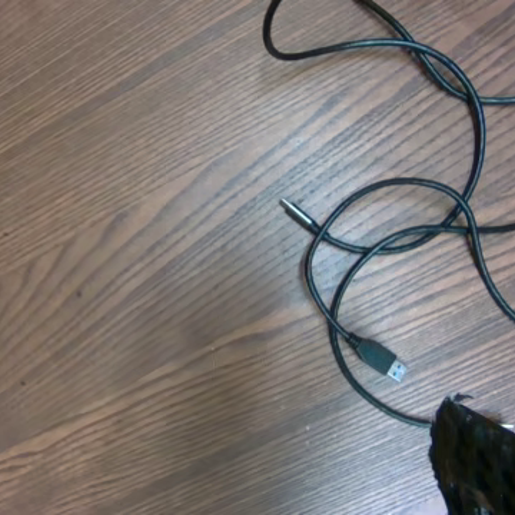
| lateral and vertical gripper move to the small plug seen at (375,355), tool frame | right 11 centimeters and down 13 centimeters |
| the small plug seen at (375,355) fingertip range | 25 centimeters |
